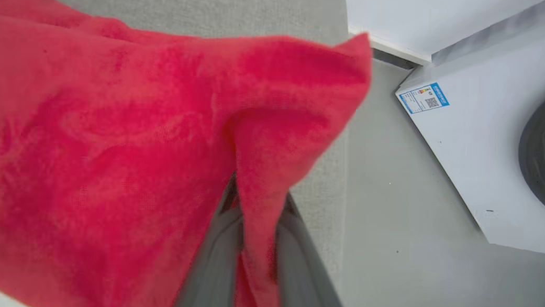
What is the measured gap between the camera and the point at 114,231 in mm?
125

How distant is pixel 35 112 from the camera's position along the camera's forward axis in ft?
0.381

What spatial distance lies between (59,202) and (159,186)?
50mm

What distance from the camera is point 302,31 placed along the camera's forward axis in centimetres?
22.7

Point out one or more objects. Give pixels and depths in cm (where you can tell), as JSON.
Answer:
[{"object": "garment", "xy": [103, 159], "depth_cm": 12.5}, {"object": "white appliance", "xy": [475, 159]}, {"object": "pale floor", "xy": [391, 269]}, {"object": "small blue label", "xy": [424, 97]}]

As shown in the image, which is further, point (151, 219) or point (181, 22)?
point (181, 22)

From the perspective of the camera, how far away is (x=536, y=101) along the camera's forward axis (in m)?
0.563

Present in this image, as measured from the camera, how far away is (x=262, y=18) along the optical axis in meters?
0.212

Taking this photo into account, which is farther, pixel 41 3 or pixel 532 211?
pixel 532 211

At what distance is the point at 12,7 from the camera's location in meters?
0.121

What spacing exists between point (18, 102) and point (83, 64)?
0.119 ft

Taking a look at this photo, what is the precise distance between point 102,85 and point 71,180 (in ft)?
0.168

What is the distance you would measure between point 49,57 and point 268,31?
0.152 m

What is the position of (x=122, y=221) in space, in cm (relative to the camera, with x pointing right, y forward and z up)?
(-7.8, 12.6, -3.5)

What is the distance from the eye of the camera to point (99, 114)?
0.408 feet

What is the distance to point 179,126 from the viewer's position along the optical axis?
0.133 meters

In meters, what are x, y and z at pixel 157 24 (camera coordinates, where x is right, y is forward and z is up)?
(-0.079, 0.172, 0.089)
